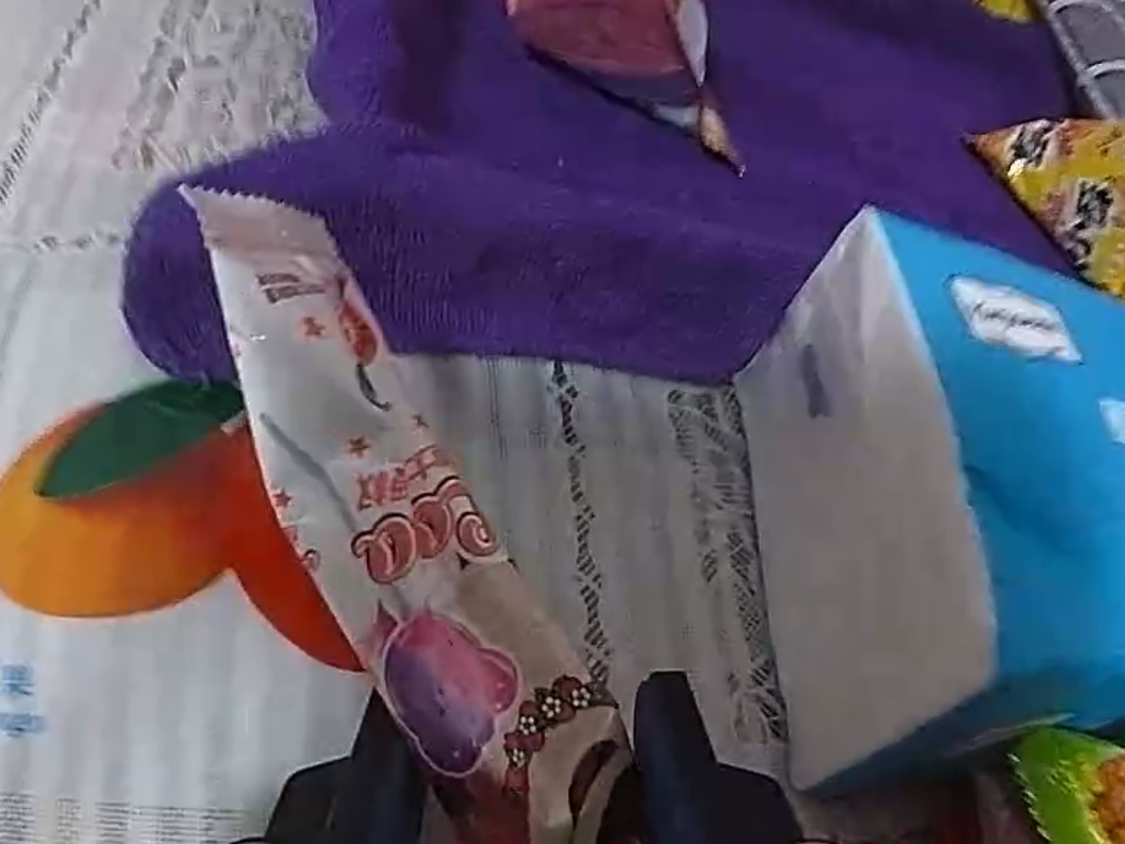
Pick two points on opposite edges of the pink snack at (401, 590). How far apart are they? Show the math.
Physical size ~ 2.2 cm
Edge pixels: (340, 624), (496, 538)
Size in the image = sqrt((496 - 340)**2 + (624 - 538)**2) = 178 px
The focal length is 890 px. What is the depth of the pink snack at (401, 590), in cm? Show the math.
Distance from the camera = focal length * physical size / size in the image = 890 * 2.2 / 178 = 11.0 cm
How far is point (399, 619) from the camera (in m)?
0.11
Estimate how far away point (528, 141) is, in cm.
21.0
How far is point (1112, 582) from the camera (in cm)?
11.3
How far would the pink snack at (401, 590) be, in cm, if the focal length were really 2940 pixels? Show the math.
Distance from the camera = focal length * physical size / size in the image = 2940 * 2.2 / 178 = 36.3 cm
